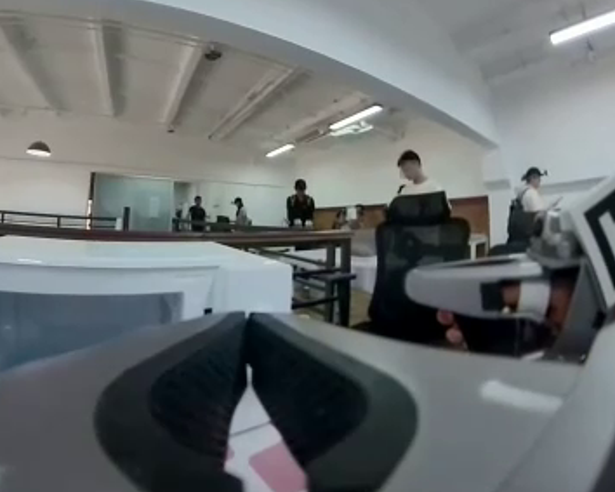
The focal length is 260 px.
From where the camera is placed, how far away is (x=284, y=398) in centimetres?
9.9

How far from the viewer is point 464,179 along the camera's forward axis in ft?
13.451

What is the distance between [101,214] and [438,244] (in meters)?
5.179

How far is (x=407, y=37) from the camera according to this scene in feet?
6.758

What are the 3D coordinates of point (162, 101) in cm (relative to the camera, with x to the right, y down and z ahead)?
(-256.0, -256.6, 373.7)

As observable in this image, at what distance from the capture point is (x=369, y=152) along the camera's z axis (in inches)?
200.08

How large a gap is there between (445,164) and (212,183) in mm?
4233

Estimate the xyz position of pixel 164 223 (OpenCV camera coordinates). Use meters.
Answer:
(-2.797, -0.358, 4.664)

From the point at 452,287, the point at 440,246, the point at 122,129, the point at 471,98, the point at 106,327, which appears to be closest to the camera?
the point at 452,287

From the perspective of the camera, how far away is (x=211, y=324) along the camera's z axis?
0.096 metres

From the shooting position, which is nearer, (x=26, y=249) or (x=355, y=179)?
(x=26, y=249)

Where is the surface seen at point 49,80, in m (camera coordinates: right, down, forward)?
(-4.045, -2.484, 2.305)

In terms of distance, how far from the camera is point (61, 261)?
20.9 centimetres

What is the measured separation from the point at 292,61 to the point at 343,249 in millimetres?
1260

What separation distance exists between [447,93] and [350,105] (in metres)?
1.988

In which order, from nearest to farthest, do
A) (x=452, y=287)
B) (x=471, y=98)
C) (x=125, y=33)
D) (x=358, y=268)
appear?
1. (x=452, y=287)
2. (x=358, y=268)
3. (x=125, y=33)
4. (x=471, y=98)

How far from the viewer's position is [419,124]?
179.31 inches

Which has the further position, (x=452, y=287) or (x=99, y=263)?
(x=99, y=263)

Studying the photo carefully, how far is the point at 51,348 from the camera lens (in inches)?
14.11

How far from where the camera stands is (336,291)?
1.587 m

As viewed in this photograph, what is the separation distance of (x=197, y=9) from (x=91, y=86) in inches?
147.24

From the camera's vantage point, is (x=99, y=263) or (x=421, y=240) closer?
(x=99, y=263)

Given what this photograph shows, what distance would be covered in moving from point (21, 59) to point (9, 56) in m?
0.208
